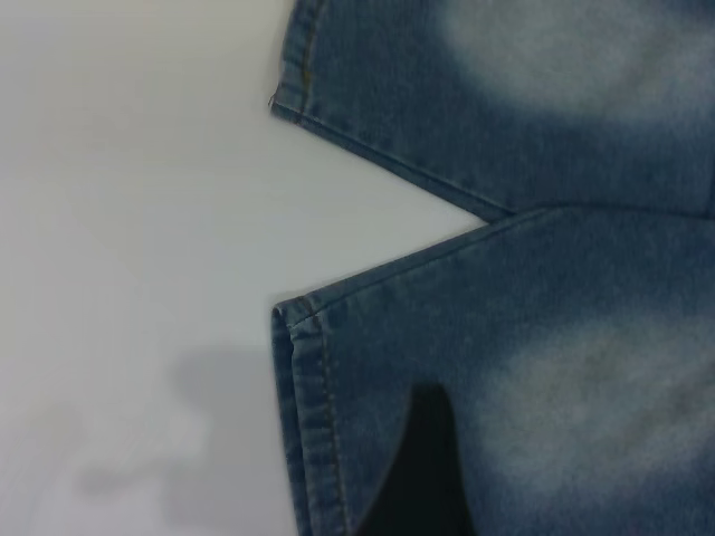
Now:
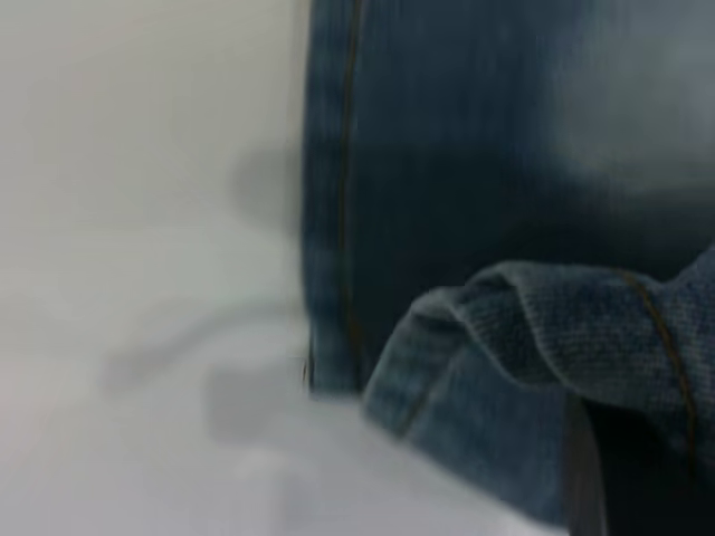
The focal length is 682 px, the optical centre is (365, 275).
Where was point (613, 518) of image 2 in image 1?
on the gripper
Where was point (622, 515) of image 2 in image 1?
on the gripper
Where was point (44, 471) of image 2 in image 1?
[268, 183]
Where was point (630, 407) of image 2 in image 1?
on the gripper
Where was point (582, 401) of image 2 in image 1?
on the gripper
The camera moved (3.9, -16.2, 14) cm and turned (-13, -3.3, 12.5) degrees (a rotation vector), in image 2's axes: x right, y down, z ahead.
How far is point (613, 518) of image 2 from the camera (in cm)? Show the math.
Match in image 1: it moves with the camera, so can't triangulate
Estimated depth ≈ 8.2 cm
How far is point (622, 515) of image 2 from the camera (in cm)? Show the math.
Match in image 1: it moves with the camera, so can't triangulate
Estimated depth ≈ 8.3 cm
